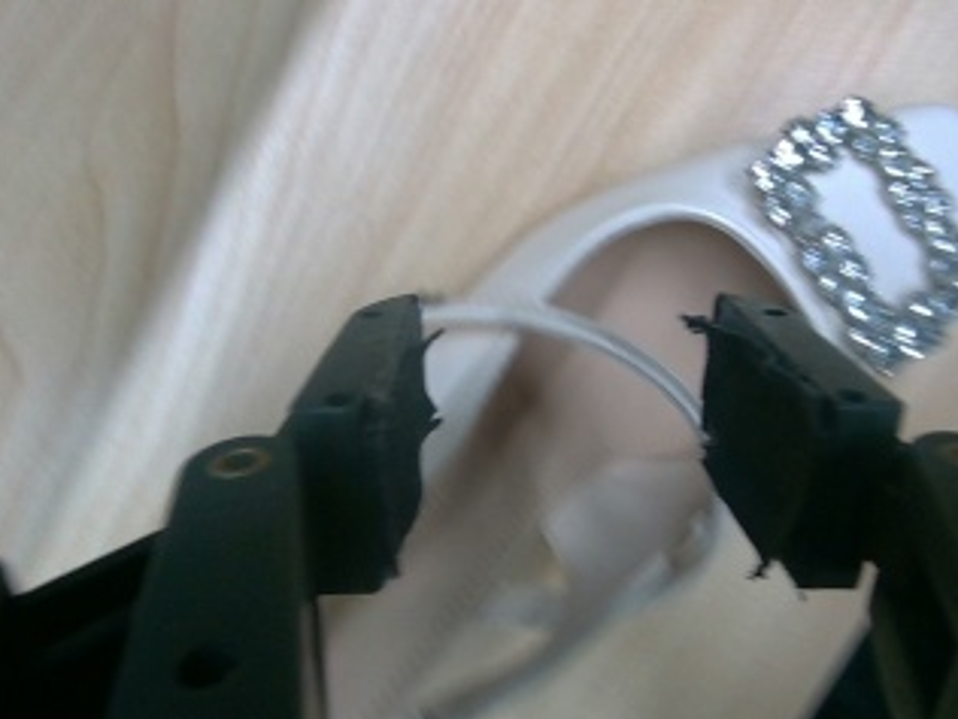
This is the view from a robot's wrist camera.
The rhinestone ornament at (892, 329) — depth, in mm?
Approximately 188 mm.
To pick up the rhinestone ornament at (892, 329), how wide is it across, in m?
My estimate is 0.044 m.
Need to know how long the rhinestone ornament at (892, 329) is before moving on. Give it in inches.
I'd put the rhinestone ornament at (892, 329) at 2.9 in.
